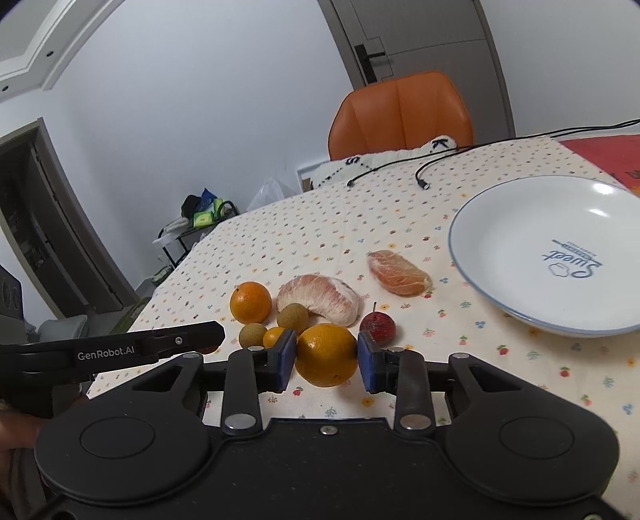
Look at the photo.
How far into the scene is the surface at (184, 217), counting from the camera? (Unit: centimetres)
Estimated at 189.4cm.
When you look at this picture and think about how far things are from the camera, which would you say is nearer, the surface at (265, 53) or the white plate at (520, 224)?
The white plate at (520, 224) is nearer.
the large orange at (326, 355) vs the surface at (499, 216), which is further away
The surface at (499, 216) lies farther out.
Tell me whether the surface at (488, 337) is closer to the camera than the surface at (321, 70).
yes
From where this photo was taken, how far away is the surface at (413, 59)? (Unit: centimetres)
Somewhere near 129.7cm.
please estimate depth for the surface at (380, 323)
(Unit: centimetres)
Estimated at 20.1cm.
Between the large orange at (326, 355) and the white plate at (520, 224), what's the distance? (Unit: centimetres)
Roughly 22.0cm.
